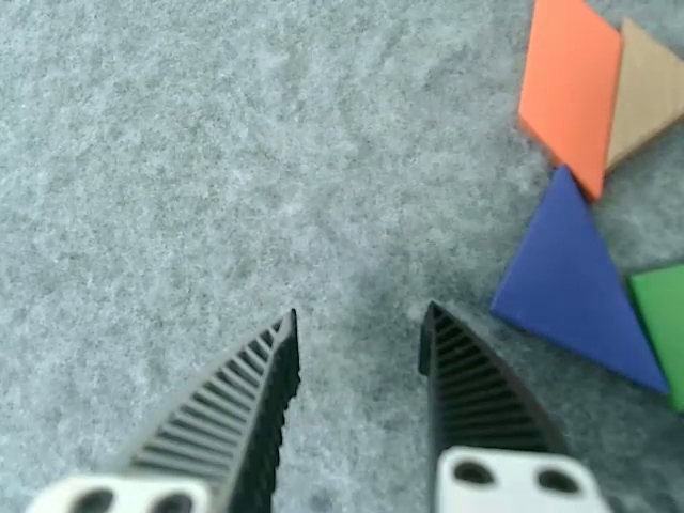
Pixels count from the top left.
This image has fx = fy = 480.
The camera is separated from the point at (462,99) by 6.1in.
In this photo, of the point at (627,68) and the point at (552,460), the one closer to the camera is the point at (552,460).
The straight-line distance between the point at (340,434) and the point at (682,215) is 4.6in.
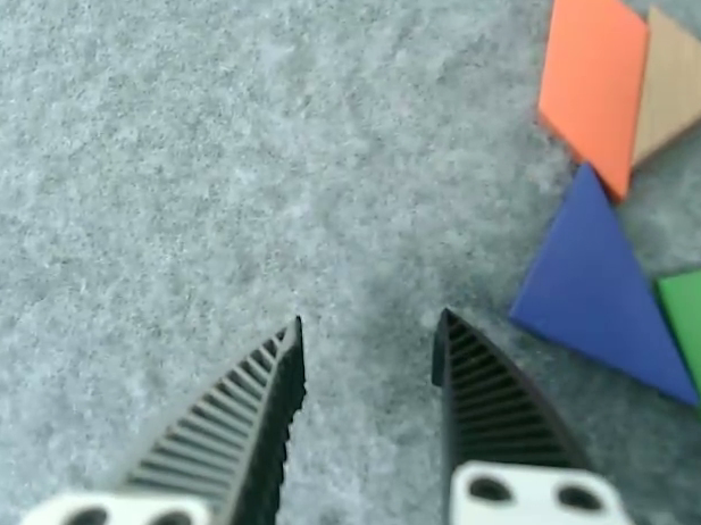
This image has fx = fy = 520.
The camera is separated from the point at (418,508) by 5.7in.
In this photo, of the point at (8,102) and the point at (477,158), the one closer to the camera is the point at (477,158).
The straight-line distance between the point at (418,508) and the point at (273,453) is 2.5in.
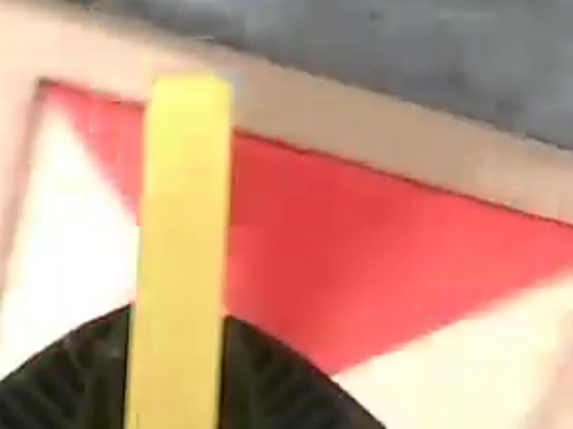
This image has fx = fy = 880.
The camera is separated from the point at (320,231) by 5.8in.
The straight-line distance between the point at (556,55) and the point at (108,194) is 3.0in.
